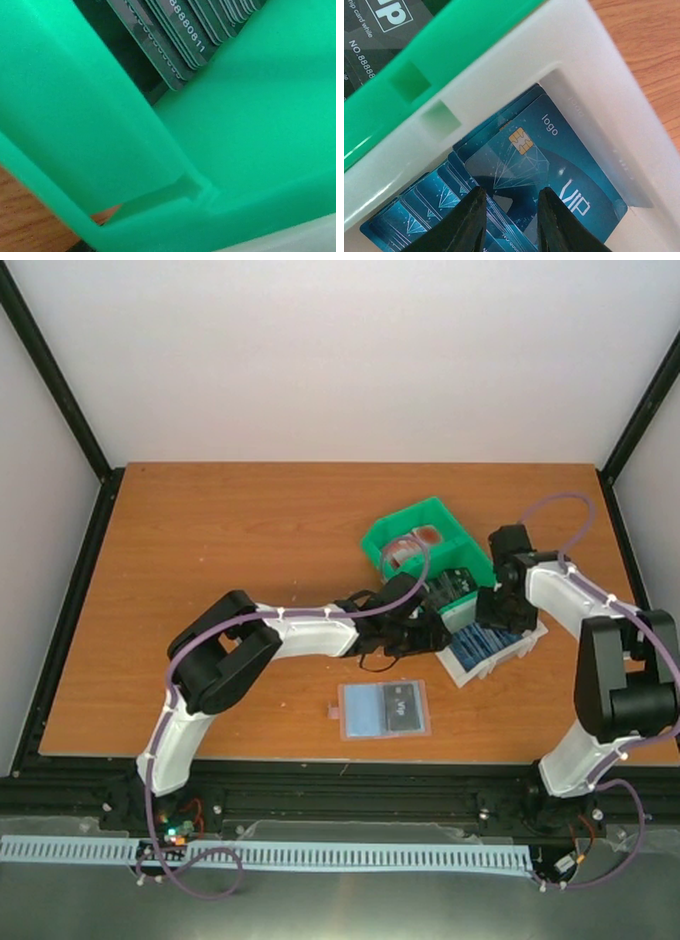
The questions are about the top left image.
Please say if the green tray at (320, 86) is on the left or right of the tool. right
